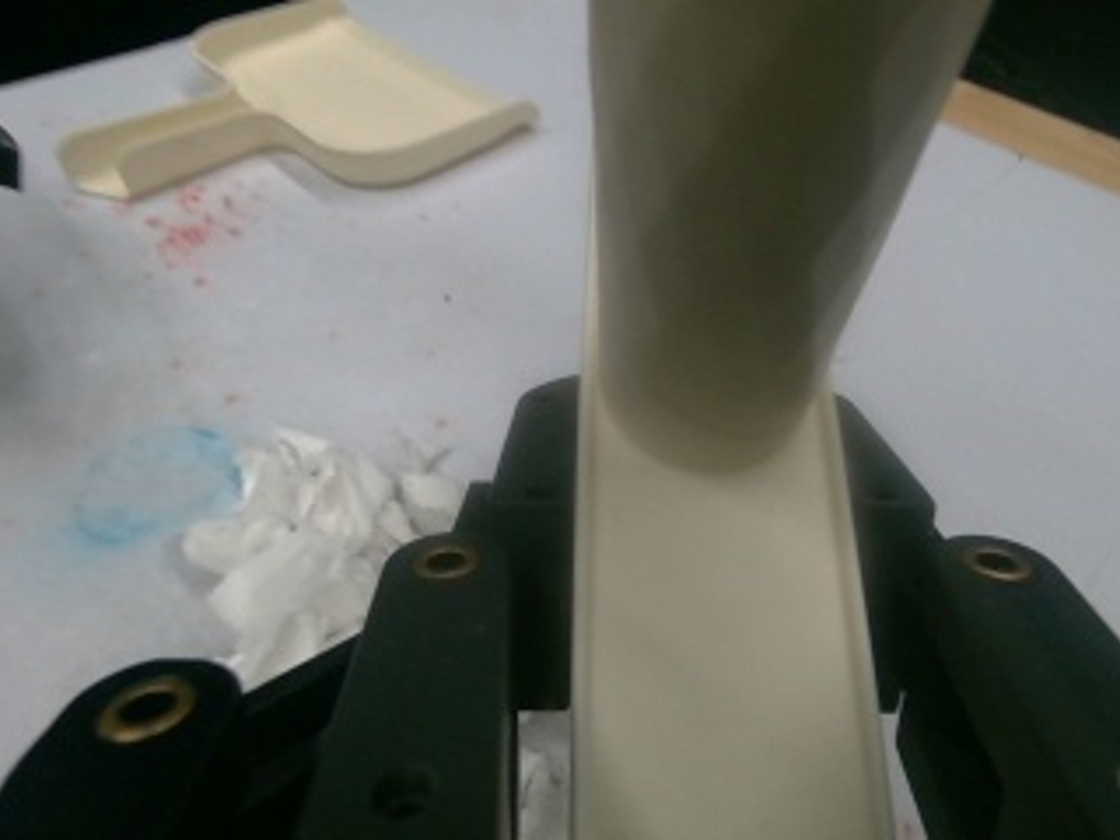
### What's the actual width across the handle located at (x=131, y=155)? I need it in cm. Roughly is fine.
3cm.

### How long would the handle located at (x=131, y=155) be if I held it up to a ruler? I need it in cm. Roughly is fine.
9cm.

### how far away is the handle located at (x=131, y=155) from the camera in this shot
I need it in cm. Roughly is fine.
32cm.

